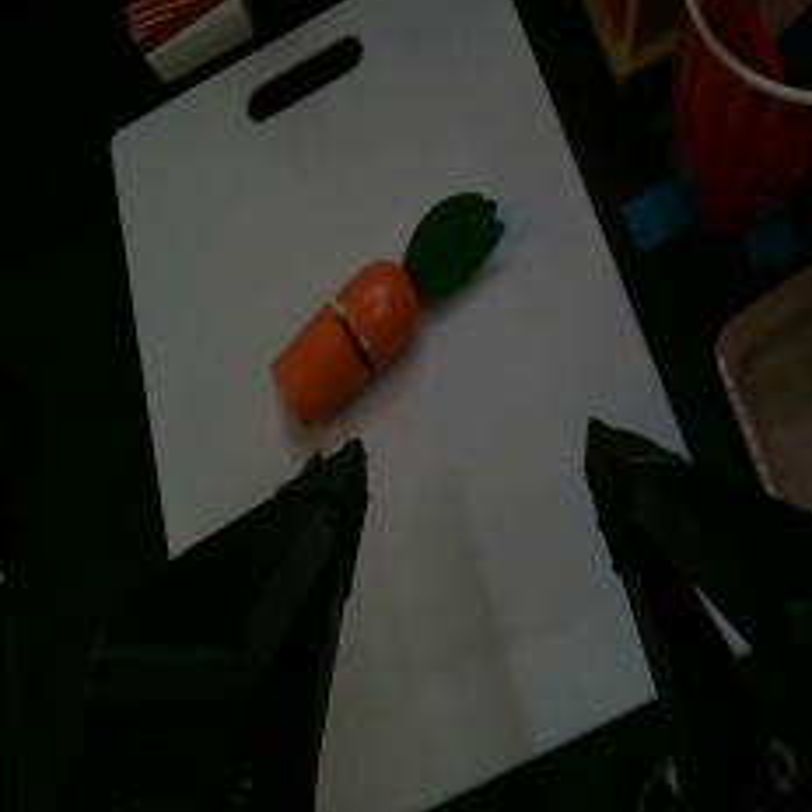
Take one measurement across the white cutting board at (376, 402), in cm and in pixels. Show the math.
Real span: about 26.0 cm
Opposite edges: (161, 486), (628, 305)
Span in the image = sqrt((628 - 161)^2 + (486 - 305)^2) = 501 px
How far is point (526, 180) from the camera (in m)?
0.309
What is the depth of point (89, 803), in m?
0.066
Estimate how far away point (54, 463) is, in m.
0.313
